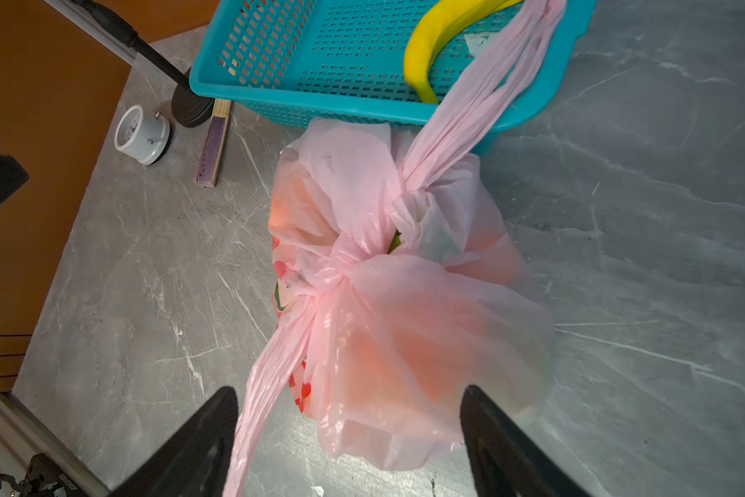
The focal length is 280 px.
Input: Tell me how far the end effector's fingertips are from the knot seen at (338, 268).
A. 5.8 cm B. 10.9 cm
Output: A
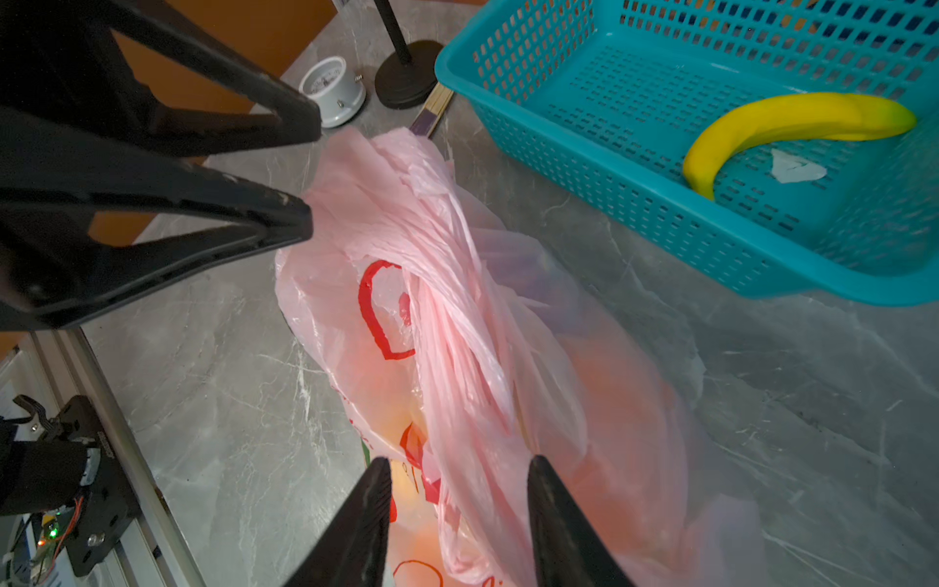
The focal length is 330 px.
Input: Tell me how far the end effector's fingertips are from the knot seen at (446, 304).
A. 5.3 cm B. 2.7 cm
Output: A
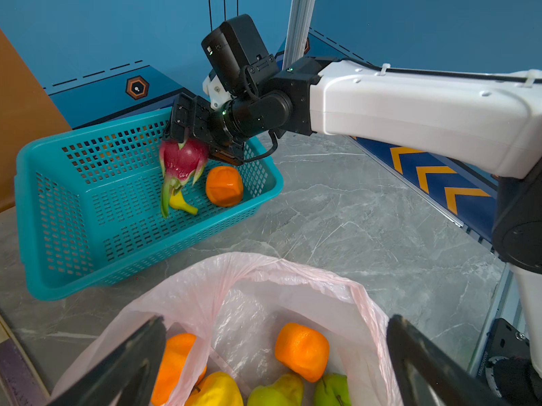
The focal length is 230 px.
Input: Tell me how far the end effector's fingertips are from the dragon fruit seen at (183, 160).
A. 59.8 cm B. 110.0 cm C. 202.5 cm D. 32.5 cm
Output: D
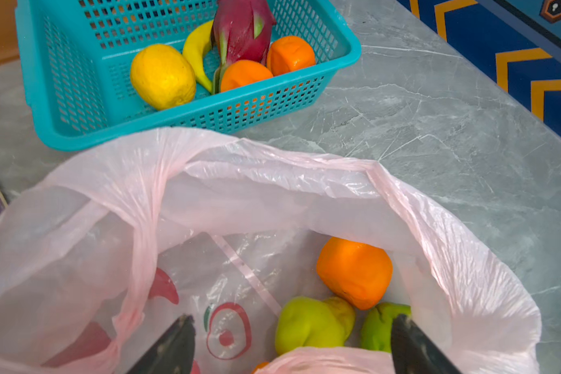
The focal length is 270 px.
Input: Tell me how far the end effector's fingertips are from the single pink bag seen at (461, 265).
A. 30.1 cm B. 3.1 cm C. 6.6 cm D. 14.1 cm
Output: D
